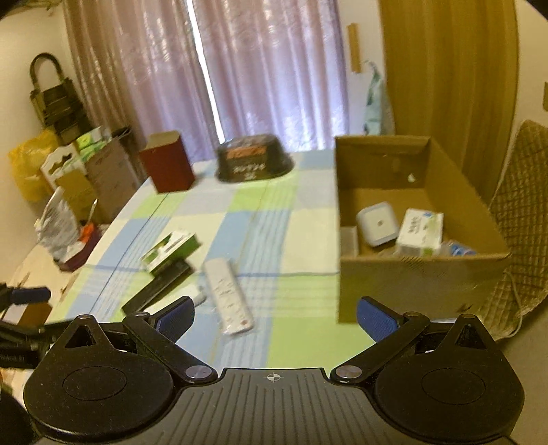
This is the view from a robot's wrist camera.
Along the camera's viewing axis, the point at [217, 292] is 37.7cm out.
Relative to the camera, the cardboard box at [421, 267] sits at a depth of 22.5cm.
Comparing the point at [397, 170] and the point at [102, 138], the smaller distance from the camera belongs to the point at [397, 170].
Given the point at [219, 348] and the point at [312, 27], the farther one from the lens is the point at [312, 27].
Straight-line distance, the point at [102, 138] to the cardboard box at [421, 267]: 163.0cm.
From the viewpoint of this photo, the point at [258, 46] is 115.5cm away.
